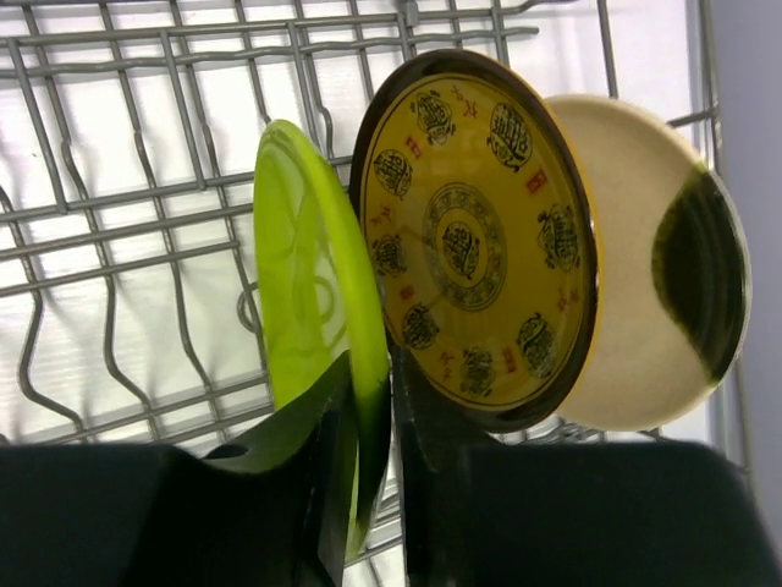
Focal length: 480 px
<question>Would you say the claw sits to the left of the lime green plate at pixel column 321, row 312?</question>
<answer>no</answer>
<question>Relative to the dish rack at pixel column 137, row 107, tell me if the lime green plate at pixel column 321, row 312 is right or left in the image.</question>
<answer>right</answer>
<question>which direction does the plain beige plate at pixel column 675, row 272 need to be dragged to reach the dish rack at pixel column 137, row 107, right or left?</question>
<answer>left</answer>
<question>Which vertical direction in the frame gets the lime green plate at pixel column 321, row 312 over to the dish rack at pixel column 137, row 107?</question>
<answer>up</answer>
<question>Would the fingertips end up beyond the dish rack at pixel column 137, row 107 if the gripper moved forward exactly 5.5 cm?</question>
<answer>no</answer>
